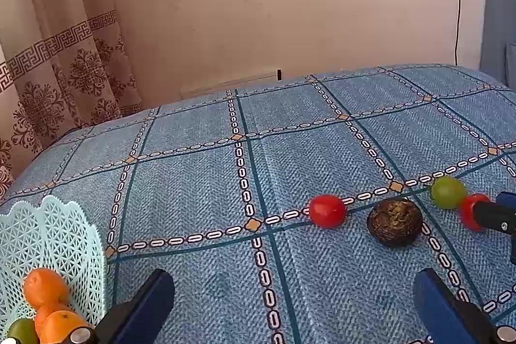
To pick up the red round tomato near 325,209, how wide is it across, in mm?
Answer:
28 mm
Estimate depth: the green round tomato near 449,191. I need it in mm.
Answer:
216 mm
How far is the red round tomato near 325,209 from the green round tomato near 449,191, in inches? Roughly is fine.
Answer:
4 in
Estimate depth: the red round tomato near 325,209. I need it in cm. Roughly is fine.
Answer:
22 cm
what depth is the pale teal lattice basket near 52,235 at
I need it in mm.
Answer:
196 mm
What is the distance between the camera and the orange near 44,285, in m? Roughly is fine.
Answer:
0.16 m
